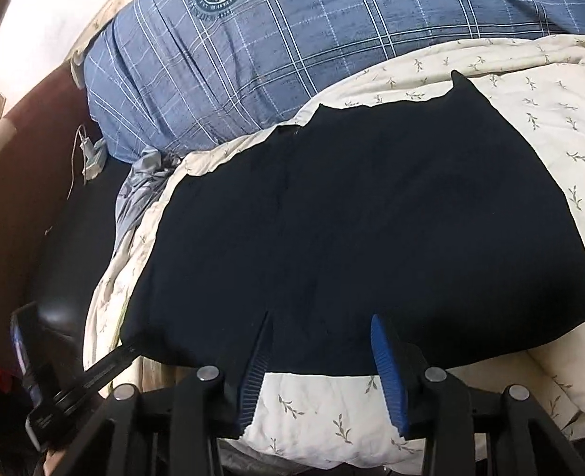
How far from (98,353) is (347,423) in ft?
1.360

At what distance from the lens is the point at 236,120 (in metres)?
0.564

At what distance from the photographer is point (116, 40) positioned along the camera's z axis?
50.7 centimetres

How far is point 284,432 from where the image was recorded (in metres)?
0.215

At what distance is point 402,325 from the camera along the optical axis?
15.5 centimetres

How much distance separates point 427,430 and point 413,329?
0.320 ft

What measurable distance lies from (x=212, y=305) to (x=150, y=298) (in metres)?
0.106

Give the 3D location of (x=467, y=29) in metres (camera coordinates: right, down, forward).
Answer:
(0.280, -0.355, 0.324)

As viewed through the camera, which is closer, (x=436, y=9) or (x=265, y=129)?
(x=436, y=9)

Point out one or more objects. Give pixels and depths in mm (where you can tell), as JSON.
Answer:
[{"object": "blue pillow", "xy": [324, 28], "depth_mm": 414}, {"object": "plain black garment", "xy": [362, 226]}]

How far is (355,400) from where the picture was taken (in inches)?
7.65

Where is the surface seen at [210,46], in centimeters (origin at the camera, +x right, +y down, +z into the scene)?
(-17.6, -38.6, 48.0)

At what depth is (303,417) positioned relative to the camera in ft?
0.689

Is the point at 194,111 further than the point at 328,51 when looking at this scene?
Yes

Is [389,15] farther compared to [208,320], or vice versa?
[389,15]

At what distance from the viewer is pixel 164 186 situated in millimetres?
630

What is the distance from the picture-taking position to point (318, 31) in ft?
1.375

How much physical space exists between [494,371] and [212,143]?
2.101 feet
